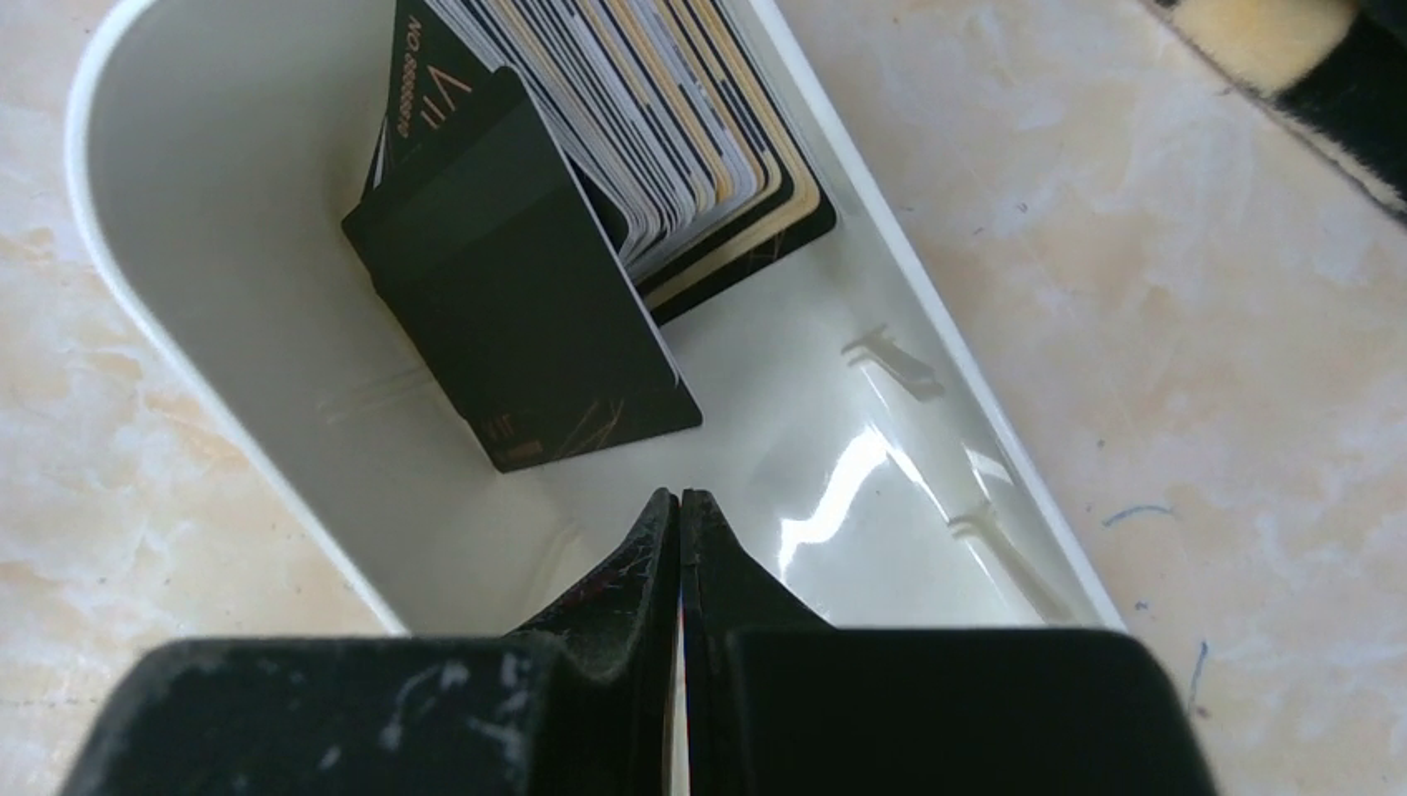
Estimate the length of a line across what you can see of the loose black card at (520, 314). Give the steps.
Actual size: about 6.2 cm
Opposite edges: (426, 143), (594, 449)
Size in pixels = sqrt((594 - 426)^2 + (449 - 143)^2) = 349 px
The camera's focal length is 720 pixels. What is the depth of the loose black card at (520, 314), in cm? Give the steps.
Depth = focal length * actual size / size in pixels = 720 * 6.2 / 349 = 12.8 cm
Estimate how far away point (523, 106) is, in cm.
10.4
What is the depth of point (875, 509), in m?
0.193
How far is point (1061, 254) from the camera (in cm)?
18.1
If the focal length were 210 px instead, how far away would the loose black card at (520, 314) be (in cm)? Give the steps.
Depth = focal length * actual size / size in pixels = 210 * 6.2 / 349 = 3.7 cm
